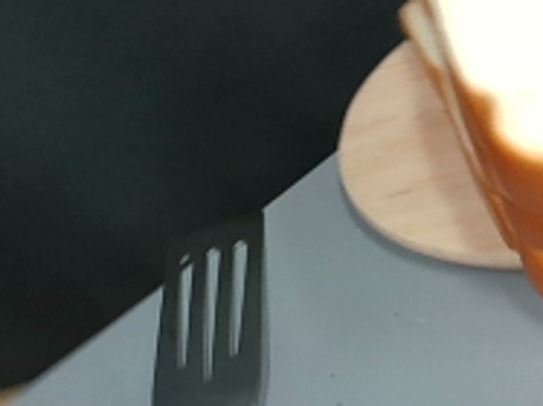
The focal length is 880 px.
Prompt: What is the depth separation between the surface at x=434, y=111 and the surface at x=274, y=79, the farther of the two in cm? Leave out the unit.
Response: 17.2

Prompt: Camera-to-surface at x=367, y=192 range in cm? Leave out the unit.
Response: 30.3

Prompt: Can you tell if the surface at x=158, y=236 is closer to the camera than the surface at x=274, y=384? (Y/N)
Response: N.

Prompt: How far from the camera would you say the surface at x=349, y=346 is in cm? Leave out the unit.
Response: 29.0

Prompt: what depth is the surface at x=143, y=282 at
Report lengths in cm. Leave out the unit.
Response: 59.5

Prompt: What distance separates the surface at x=434, y=111 from the surface at x=349, y=346 in cm? Leave out the unit.
Response: 8.6

